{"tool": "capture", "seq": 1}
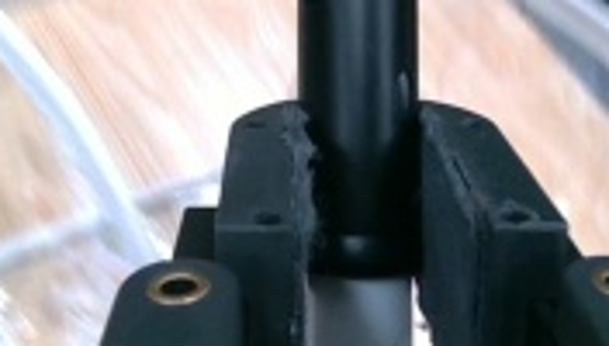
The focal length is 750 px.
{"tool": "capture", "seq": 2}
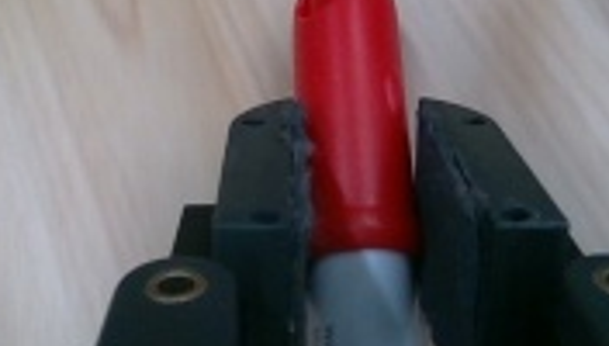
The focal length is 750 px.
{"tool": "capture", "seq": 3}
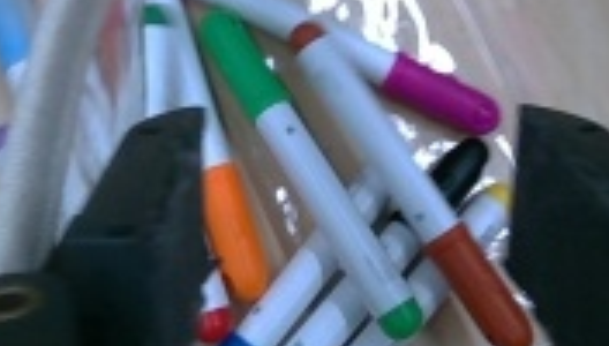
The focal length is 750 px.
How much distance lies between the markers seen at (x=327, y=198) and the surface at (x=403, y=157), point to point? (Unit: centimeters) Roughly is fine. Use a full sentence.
The surface at (x=403, y=157) lies at a distance from the markers seen at (x=327, y=198) of about 3 cm.
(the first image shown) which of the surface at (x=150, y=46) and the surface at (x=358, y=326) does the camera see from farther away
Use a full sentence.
Measured from the camera, the farther of the surface at (x=150, y=46) and the surface at (x=358, y=326) is the surface at (x=150, y=46).
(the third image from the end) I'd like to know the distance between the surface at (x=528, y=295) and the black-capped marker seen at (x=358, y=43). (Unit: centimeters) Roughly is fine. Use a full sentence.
The vector from the surface at (x=528, y=295) to the black-capped marker seen at (x=358, y=43) has a length of 4 cm.
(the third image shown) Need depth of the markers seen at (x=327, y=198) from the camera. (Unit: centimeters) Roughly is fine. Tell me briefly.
The markers seen at (x=327, y=198) sit 26 cm from the camera.
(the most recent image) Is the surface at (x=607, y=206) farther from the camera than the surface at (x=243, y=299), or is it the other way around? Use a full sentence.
Of the surface at (x=607, y=206) and the surface at (x=243, y=299), the one with the larger depth is the surface at (x=243, y=299).
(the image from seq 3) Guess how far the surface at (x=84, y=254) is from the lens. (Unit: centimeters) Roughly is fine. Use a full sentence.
From the lens, the surface at (x=84, y=254) is about 7 cm away.
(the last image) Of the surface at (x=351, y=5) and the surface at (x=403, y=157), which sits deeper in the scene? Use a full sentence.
Out of the surface at (x=351, y=5) and the surface at (x=403, y=157), the one further from the camera is the surface at (x=351, y=5).
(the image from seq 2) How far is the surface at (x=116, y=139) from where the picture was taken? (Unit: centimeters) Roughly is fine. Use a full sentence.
In camera coordinates, the surface at (x=116, y=139) has a depth of 12 cm.
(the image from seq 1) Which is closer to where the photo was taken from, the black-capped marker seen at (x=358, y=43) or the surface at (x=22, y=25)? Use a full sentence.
Between the black-capped marker seen at (x=358, y=43) and the surface at (x=22, y=25), the one that comes first in depth is the black-capped marker seen at (x=358, y=43).
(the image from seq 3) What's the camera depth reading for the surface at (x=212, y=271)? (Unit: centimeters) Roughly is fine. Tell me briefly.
The camera depth at the surface at (x=212, y=271) is 26 cm.
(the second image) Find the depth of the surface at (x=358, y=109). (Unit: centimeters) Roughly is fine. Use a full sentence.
The estimated depth of the surface at (x=358, y=109) from the camera is 9 cm.
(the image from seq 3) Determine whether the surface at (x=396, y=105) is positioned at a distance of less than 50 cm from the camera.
yes
